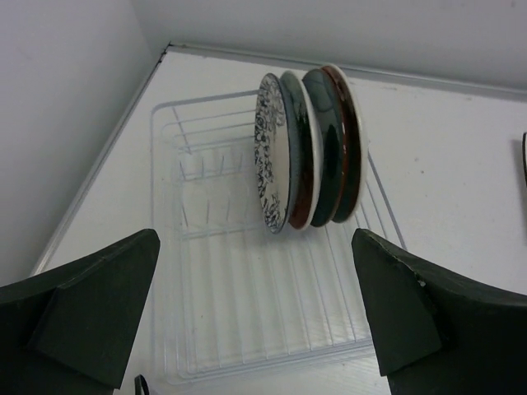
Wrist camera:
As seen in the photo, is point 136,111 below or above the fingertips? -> Above.
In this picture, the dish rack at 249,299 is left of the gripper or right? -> Left.
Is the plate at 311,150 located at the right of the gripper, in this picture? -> Yes.
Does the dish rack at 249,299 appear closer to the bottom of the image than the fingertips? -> Yes.
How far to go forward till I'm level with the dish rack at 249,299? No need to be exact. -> 10 centimetres.
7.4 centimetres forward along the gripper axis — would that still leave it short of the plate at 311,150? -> Yes.
